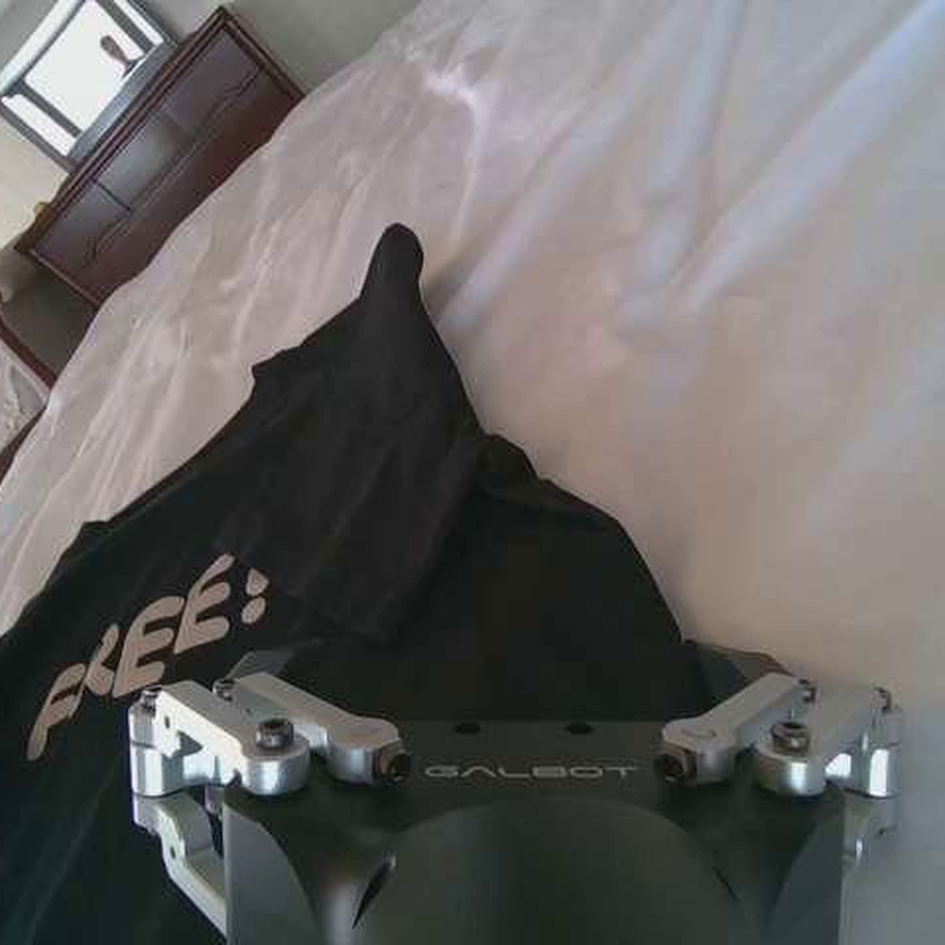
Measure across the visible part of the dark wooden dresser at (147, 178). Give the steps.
True size ≈ 108.9 cm
Opposite edges: (61, 276), (262, 49)
Size in pixels = √((262 - 61)² + (276 - 49)²) = 303 px
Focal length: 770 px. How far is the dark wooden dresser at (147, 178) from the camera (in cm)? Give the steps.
Depth = focal length · true size / size in pixels = 770 · 108.9 / 303 = 276.7 cm
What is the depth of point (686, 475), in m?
0.233
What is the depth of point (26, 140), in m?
2.922
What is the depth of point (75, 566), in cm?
48.2
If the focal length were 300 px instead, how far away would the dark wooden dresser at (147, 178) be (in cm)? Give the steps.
Depth = focal length · true size / size in pixels = 300 · 108.9 / 303 = 107.8 cm
